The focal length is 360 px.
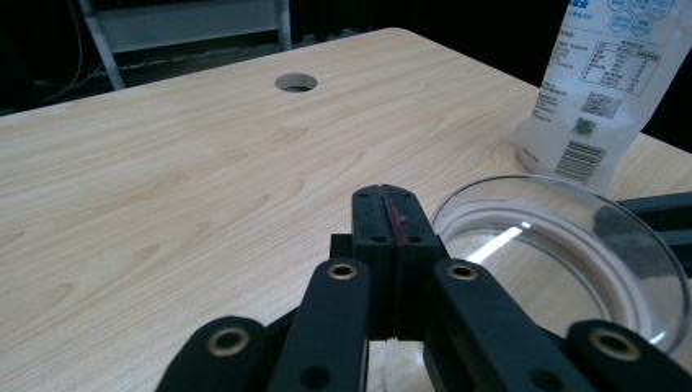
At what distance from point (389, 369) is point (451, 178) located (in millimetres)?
173

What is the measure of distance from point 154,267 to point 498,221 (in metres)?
0.205

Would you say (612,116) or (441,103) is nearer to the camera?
(612,116)

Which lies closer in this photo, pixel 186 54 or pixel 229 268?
pixel 229 268

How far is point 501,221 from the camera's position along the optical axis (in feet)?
0.447

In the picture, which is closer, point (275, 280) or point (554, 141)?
point (275, 280)

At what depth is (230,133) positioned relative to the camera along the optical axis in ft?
1.100

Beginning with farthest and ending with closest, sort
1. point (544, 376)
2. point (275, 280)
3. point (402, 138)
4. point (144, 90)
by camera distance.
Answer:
point (144, 90) > point (402, 138) > point (275, 280) > point (544, 376)

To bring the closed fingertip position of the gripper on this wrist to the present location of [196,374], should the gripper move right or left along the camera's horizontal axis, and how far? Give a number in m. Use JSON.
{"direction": "left", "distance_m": 0.031}

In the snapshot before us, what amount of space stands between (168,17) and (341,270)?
1.632 m

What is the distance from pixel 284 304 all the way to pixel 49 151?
0.255m

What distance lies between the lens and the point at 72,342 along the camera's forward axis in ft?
0.618

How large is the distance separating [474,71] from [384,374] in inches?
16.38

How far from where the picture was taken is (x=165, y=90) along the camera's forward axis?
0.384m

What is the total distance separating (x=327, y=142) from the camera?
33.3cm

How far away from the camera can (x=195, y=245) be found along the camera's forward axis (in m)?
0.239

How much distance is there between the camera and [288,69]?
439 mm

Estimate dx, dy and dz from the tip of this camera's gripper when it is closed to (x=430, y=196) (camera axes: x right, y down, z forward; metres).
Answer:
(0.058, -0.007, 0.174)

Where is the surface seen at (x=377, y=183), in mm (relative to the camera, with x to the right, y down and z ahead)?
(26, -11, 296)

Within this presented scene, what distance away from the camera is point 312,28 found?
202.9 centimetres

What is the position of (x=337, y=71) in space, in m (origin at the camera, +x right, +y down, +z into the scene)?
(-0.012, -0.158, 0.445)

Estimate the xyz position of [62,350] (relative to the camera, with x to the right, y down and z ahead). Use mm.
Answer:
(-150, 81, 185)

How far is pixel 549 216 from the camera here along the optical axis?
0.443 feet

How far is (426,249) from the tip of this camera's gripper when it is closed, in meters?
0.035

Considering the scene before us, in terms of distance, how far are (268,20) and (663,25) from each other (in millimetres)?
1614

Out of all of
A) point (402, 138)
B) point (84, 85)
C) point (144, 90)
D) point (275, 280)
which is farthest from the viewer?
point (84, 85)

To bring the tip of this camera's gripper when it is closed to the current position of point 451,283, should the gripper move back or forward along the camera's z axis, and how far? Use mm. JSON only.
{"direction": "back", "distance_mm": 45}
